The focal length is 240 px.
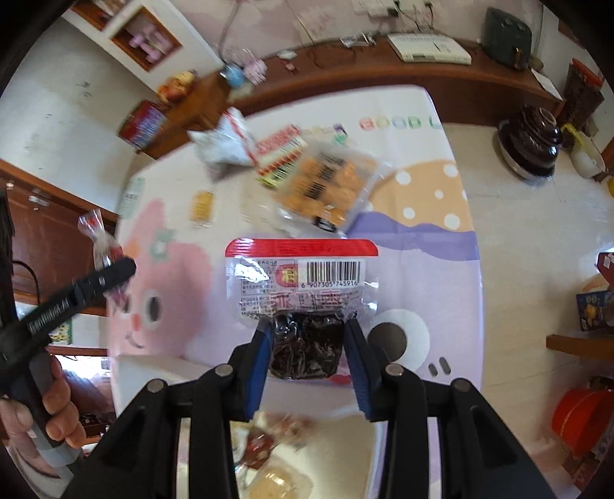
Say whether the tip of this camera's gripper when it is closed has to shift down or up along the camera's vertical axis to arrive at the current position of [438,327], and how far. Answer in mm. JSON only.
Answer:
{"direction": "down", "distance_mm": 27}

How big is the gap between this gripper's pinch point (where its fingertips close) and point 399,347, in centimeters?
13.3

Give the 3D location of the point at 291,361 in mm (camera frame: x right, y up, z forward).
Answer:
(-9, -51, 116)

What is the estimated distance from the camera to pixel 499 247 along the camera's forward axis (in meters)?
0.739

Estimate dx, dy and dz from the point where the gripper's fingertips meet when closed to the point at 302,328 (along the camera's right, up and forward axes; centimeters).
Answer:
(-0.4, 0.4, -1.4)

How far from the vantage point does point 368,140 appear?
0.274m

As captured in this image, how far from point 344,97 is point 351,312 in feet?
1.136

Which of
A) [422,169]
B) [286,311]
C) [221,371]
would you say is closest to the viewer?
[221,371]

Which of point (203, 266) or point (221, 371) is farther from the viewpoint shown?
point (203, 266)

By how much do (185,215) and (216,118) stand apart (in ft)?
2.608

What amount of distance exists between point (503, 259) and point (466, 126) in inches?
28.40

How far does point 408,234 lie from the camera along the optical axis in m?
0.234

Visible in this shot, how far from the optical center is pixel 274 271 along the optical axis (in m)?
0.122

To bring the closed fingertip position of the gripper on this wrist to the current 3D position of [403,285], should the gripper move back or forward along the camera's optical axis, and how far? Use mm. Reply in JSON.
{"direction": "forward", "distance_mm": 97}

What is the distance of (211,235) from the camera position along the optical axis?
0.324 m

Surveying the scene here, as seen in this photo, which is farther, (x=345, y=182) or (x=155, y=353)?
(x=155, y=353)

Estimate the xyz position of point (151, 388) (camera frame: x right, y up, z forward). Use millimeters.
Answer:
(-56, -44, 61)

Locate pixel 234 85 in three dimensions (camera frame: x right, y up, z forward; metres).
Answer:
(-0.373, 0.901, 0.886)

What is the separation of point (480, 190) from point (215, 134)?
1.059 m

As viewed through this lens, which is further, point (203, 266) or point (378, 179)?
point (203, 266)

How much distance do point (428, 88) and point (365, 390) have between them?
114.2 centimetres

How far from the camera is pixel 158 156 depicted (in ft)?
3.327

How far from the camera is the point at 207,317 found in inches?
11.70

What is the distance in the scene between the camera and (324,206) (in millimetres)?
239

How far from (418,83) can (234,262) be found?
107.7 cm

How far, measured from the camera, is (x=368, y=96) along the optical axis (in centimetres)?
29.0

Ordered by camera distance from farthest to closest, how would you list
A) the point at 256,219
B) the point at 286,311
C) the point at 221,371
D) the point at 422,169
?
the point at 256,219, the point at 422,169, the point at 286,311, the point at 221,371
